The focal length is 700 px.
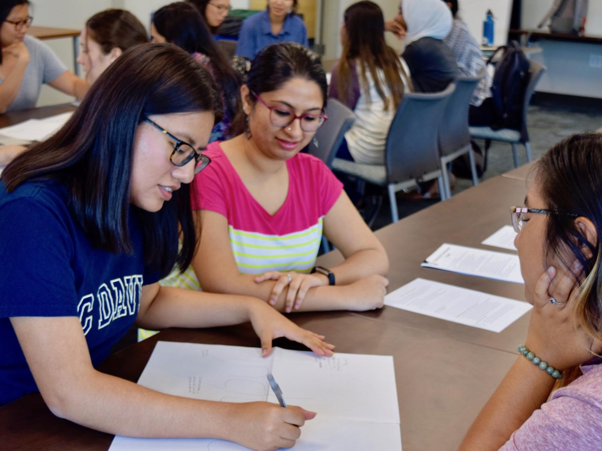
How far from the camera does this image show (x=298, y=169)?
186 centimetres

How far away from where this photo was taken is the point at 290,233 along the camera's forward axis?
1800 mm

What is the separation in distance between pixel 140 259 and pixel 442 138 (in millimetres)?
2718

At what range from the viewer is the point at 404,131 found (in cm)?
328

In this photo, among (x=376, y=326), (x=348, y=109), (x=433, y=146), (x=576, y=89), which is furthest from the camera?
(x=576, y=89)

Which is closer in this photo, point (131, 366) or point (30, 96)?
point (131, 366)

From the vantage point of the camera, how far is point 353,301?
1.50 metres

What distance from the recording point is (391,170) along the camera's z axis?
3.31 meters

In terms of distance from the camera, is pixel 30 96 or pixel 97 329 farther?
pixel 30 96

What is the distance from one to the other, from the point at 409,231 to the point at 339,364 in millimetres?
807

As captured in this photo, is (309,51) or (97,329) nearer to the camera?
(97,329)

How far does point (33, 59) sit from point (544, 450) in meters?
3.26

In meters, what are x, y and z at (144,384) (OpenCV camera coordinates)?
(-0.26, 0.26, 1.16)

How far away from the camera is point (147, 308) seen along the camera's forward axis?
4.63 feet

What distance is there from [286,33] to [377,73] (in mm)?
1364

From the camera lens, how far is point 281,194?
181cm

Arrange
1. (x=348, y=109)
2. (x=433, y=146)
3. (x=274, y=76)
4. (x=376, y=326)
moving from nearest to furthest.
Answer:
(x=376, y=326)
(x=274, y=76)
(x=348, y=109)
(x=433, y=146)

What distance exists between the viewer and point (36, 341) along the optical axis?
1.01 m

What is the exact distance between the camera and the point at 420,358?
130cm

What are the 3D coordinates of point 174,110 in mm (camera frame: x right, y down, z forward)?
(-198, -180, 1101)

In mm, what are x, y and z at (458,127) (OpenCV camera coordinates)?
(869, -542, 3853)

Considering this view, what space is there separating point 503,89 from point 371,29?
110 centimetres

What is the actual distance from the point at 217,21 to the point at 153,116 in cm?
362
